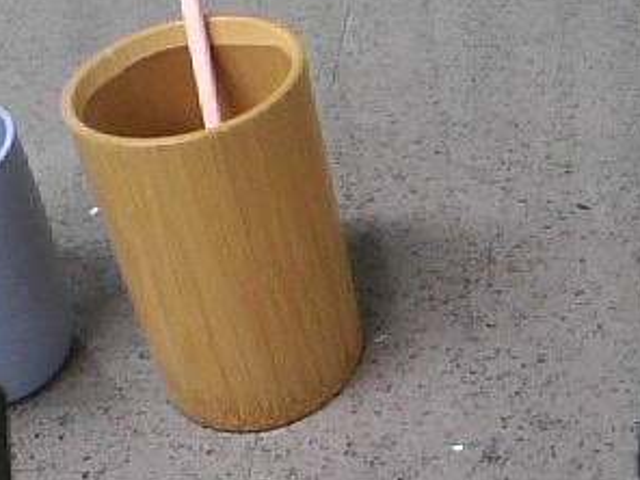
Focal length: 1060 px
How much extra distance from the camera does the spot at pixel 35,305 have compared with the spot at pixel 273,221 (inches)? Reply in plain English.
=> It's 2.6in deeper.
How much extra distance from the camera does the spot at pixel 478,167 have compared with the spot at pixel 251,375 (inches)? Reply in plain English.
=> It's 4.7in deeper.
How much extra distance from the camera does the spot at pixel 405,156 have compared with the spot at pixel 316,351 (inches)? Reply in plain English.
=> It's 5.1in deeper.
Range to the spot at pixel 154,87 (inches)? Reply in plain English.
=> Somewhere near 14.9in.
